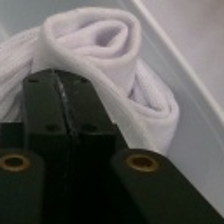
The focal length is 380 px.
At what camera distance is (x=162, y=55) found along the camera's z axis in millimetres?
120

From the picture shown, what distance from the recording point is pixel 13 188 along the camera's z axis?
6.1cm

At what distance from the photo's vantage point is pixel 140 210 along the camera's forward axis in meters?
0.062

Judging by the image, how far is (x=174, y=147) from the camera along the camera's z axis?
0.135 m

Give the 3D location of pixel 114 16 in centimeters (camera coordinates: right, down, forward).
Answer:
(0.0, -2.7, 10.9)

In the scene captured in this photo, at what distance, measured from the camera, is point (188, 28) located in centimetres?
22.6

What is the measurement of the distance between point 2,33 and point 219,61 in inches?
4.81

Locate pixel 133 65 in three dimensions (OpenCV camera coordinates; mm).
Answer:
(5, -12, 103)

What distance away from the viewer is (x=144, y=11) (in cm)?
11.5

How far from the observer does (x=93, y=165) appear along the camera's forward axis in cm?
7.7

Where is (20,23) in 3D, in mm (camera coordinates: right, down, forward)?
(-42, -41, 170)

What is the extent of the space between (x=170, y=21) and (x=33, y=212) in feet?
0.598

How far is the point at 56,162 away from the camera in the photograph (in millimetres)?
74

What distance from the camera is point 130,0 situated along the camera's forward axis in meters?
0.114

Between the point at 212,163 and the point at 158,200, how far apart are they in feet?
0.218

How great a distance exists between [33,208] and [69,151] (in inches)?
0.78
